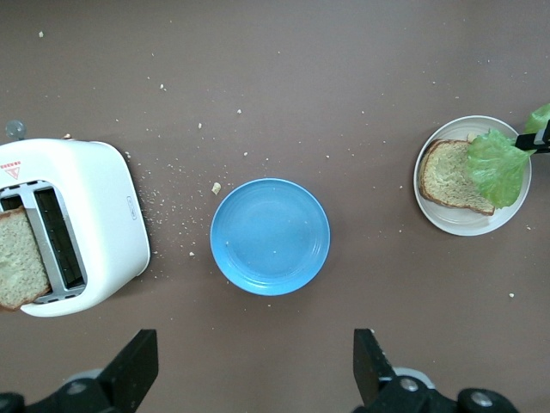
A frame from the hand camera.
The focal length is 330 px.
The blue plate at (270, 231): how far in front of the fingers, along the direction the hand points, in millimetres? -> about 403 mm
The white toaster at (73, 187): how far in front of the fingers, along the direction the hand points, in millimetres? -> about 239 mm
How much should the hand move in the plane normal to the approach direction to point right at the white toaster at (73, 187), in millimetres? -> left: 236 mm / up: 69 mm
